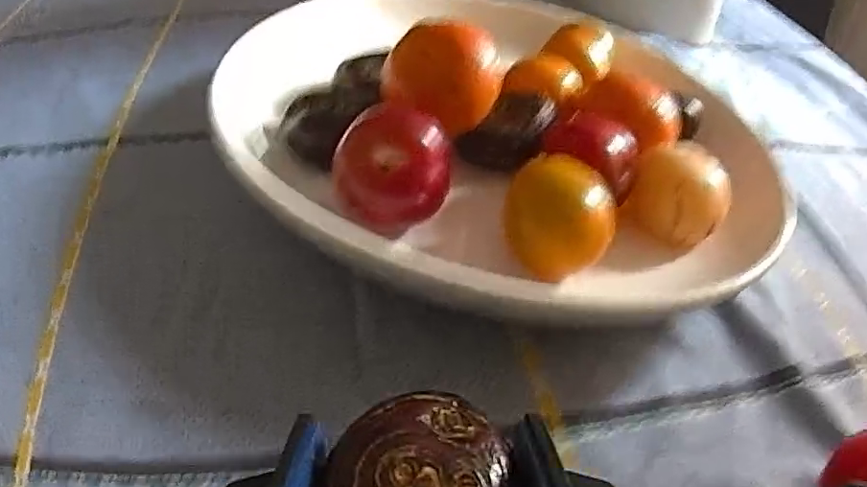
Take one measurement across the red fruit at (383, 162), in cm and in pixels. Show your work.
True span ≈ 3.9 cm
Edges: (340, 143), (447, 192)
Span in the image = √((447 - 340)² + (192 - 143)²) = 118 px
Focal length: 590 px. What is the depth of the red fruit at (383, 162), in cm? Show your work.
Depth = focal length · true span / span in the image = 590 · 3.9 / 118 = 19.5 cm
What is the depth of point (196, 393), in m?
0.166
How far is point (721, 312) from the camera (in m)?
0.212
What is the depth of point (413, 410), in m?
0.114
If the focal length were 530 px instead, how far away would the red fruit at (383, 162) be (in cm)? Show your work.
Depth = focal length · true span / span in the image = 530 · 3.9 / 118 = 17.5 cm
